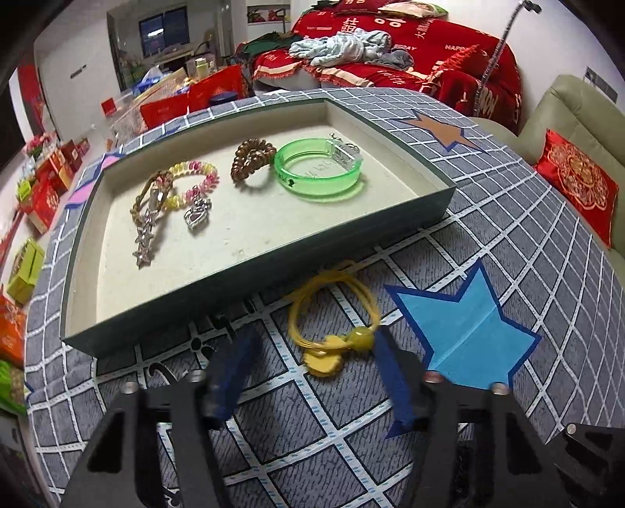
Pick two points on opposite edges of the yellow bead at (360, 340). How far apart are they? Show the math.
Real span ~ 1.3 cm
Opposite edges: (360, 326), (360, 351)
Span in the image = 351 - 326 = 25 px
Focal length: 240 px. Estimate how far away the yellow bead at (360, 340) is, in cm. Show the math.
Depth = focal length * real span / span in the image = 240 * 1.3 / 25 = 12.5 cm
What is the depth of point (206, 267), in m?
0.145
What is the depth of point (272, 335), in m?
0.125
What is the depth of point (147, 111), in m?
0.460
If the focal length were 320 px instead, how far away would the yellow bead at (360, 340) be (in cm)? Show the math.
Depth = focal length * real span / span in the image = 320 * 1.3 / 25 = 16.6 cm
